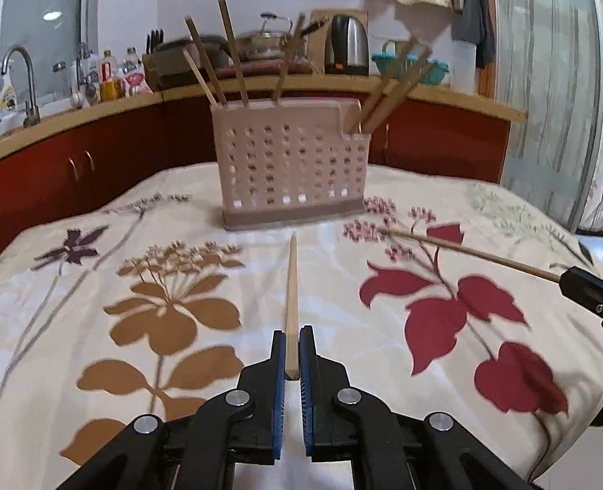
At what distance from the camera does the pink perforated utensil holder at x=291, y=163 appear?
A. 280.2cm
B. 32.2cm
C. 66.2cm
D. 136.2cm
B.
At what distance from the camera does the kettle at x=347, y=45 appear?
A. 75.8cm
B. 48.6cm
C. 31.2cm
A.
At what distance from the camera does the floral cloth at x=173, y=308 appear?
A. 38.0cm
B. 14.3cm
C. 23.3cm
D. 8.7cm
C.
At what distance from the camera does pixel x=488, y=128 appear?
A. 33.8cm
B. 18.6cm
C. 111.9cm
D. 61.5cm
D.
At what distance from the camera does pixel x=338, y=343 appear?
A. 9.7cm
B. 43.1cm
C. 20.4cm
C.
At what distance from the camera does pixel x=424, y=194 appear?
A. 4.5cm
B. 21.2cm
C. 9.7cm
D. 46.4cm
D.
